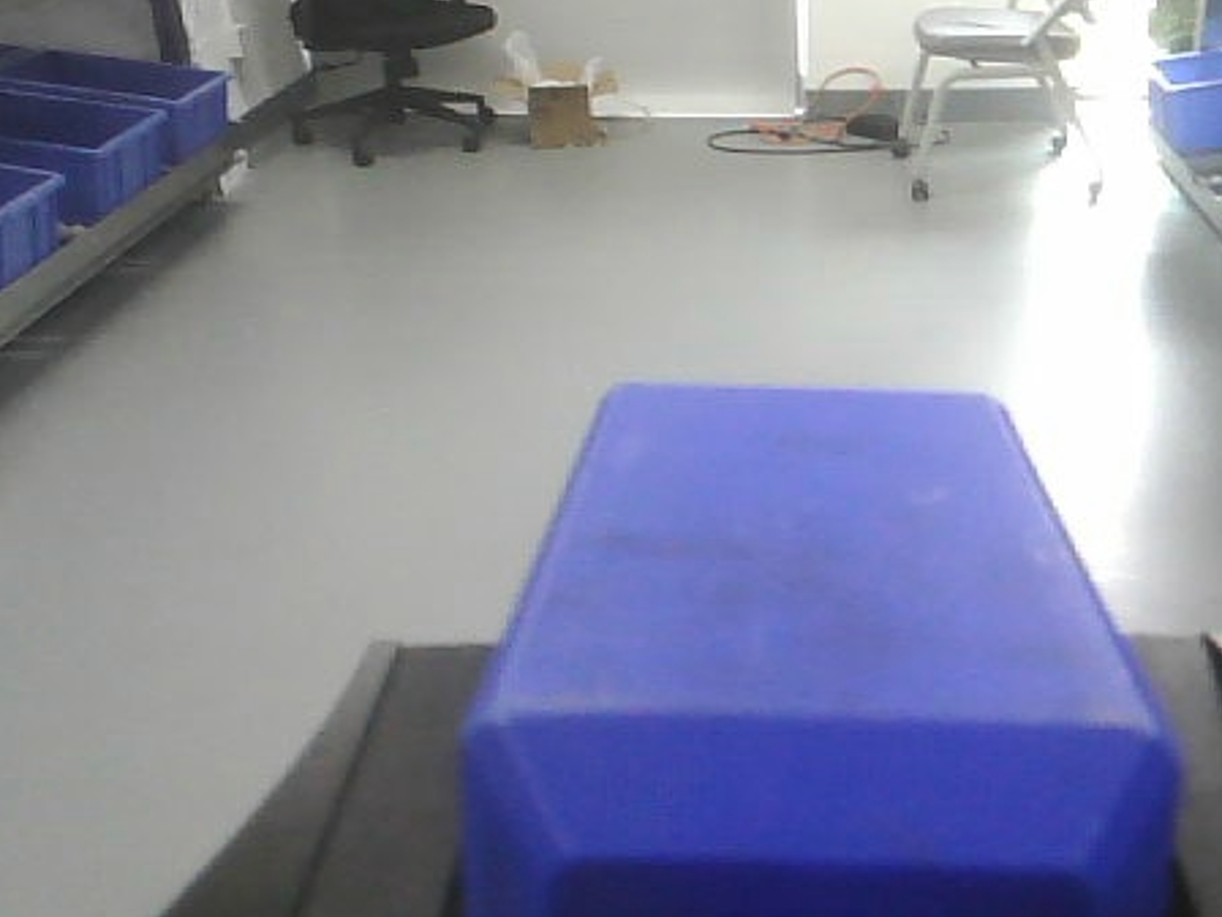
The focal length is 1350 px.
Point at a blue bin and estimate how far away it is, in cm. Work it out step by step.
Pixel: (823, 749)
Edges: (466, 723), (1166, 723)
Size in pixels = 1166 - 466 = 700 px
Physical size ≈ 3.8 cm
Depth = focal length × physical size / size in pixels = 1350 × 3.8 / 700 = 7.3 cm
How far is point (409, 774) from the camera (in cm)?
8.8
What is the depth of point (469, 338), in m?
2.775
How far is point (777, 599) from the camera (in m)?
0.086
